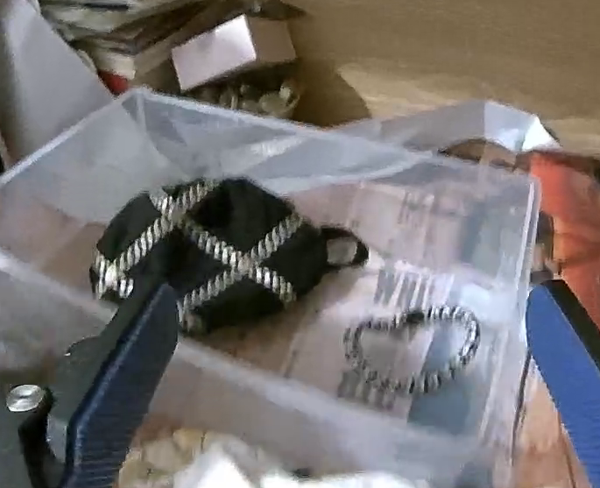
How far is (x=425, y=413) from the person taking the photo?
23.8 centimetres

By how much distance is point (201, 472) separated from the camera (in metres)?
0.177

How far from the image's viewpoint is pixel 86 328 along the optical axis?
0.210 m

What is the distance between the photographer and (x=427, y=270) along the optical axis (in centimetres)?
31.3

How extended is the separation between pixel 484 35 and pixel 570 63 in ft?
0.222

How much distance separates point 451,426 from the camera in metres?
0.232

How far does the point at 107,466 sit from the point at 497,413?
0.124 meters

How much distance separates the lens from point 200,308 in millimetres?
264

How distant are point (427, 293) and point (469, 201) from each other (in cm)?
5.8

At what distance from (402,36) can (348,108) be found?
0.268 ft

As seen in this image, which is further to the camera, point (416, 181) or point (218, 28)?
point (218, 28)

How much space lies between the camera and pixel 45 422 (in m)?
0.075

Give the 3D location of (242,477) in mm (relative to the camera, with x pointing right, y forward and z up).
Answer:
(-20, 165, -77)

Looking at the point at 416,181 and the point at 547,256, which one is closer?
the point at 416,181

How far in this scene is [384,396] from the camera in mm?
248

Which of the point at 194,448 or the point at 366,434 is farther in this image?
the point at 194,448

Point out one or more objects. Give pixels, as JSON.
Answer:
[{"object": "clear box", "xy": [505, 202]}]

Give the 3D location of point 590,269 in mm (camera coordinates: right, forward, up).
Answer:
(177, 299, -21)
